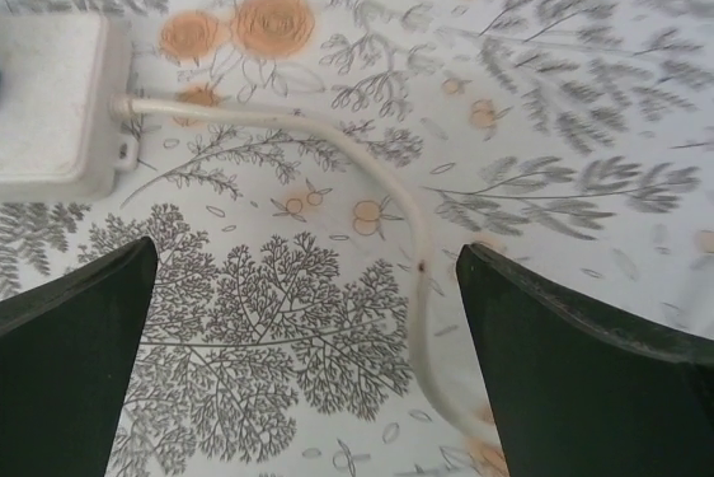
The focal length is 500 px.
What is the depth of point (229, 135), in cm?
22.3
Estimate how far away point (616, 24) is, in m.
0.231
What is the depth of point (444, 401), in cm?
18.2
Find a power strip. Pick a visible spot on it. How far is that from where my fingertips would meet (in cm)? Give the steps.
Where the fingertips would meet: pixel (304, 254), depth: about 14.9 cm
Power strip: pixel (48, 144), depth: about 19.2 cm
Forward = object depth - fingertip depth = 19.2 - 14.9 = 4.3 cm
Right of the fingertips: about -9.9 cm
Down from the fingertips: about -3.7 cm
Total distance = sqrt(forward^2 + right^2 + down^2) = sqrt(4.3^2 + (-9.9)^2 + (-3.7)^2) = 11.4 cm
